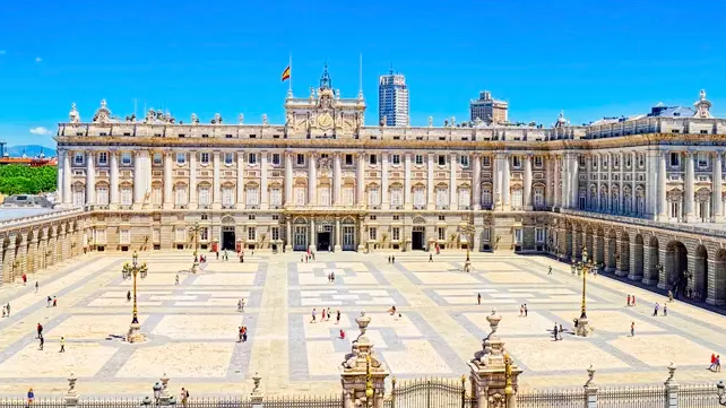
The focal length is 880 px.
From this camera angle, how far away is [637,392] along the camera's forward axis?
28.9 m

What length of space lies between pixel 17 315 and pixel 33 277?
20.3 metres

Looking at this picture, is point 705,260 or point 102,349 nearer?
point 102,349

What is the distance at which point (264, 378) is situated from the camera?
129ft

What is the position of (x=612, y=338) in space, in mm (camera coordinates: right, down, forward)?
(14008, 7564, 49344)

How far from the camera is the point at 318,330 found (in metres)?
51.5

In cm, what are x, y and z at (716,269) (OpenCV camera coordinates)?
(2547, 473, 6331)

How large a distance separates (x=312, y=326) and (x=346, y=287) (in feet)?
60.1

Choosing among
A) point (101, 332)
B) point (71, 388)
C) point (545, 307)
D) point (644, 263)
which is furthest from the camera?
point (644, 263)

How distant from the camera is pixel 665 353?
4513cm

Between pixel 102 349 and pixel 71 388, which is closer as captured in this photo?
pixel 71 388

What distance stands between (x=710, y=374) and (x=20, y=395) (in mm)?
30115

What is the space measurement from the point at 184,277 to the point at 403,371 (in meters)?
42.3

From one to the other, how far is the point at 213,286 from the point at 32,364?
100ft

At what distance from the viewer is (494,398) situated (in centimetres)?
2763

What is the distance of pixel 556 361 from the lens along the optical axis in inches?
1700

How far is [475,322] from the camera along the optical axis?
53921mm

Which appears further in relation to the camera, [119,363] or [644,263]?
[644,263]

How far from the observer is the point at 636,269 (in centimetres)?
7806

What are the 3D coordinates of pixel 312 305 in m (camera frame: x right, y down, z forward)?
(-3.50, 7.09, 61.48)

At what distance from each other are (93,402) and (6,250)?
4681 centimetres

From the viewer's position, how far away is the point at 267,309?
60.0 m

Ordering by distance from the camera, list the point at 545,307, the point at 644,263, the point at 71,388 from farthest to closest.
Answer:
the point at 644,263 → the point at 545,307 → the point at 71,388
